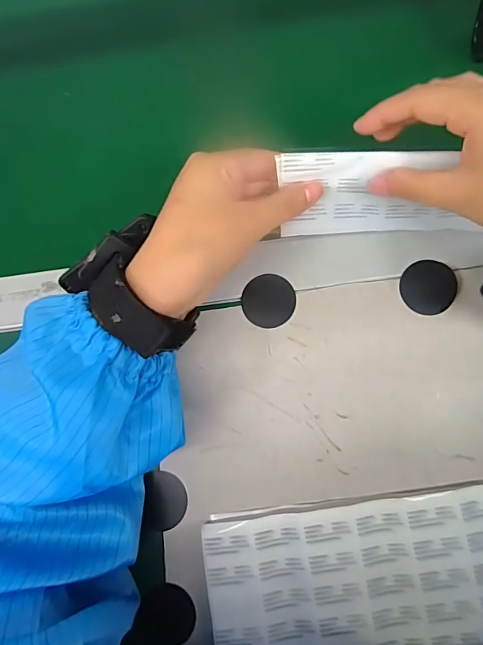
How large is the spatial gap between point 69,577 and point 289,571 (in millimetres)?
128

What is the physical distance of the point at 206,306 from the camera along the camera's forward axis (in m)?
0.299

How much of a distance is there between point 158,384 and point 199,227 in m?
0.089

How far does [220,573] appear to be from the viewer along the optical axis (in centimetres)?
28.0

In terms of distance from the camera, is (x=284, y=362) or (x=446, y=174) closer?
(x=446, y=174)

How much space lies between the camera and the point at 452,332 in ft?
0.913

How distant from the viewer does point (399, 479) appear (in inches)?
10.87

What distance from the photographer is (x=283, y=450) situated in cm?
29.2

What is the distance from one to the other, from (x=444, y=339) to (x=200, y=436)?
17.9 cm

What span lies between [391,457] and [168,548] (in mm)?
162

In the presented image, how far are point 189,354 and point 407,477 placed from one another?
167 millimetres

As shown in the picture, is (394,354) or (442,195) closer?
(442,195)

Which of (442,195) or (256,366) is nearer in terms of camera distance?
(442,195)

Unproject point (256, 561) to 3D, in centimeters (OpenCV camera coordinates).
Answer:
(1.0, 15.0, 27.6)

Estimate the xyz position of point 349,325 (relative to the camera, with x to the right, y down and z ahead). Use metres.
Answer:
(0.075, 0.002, 0.291)

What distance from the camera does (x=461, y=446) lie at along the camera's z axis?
0.273 metres

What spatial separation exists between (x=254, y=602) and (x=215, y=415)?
0.384 feet

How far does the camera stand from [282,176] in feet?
0.777

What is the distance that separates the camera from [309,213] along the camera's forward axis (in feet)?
0.852

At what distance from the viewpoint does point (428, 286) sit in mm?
284

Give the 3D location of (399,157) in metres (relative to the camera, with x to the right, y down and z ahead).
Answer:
(0.088, -0.092, 0.230)
